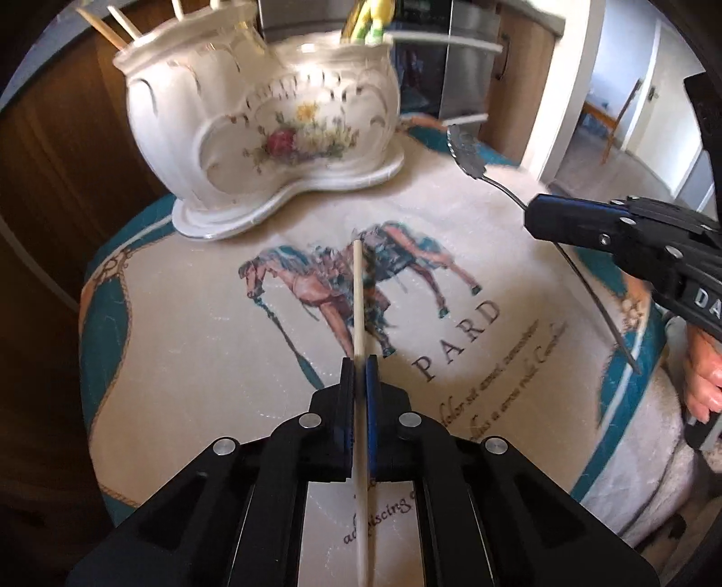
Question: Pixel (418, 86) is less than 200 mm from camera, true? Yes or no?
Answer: No.

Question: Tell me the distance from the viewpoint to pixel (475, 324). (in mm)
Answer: Approximately 144 mm.

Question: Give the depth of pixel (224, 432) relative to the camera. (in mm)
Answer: I'd estimate 114 mm.

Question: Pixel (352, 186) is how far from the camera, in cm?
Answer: Around 17.9 cm.

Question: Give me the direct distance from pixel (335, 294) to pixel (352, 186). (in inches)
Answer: 3.1 in

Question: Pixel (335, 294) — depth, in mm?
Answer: Roughly 155 mm.

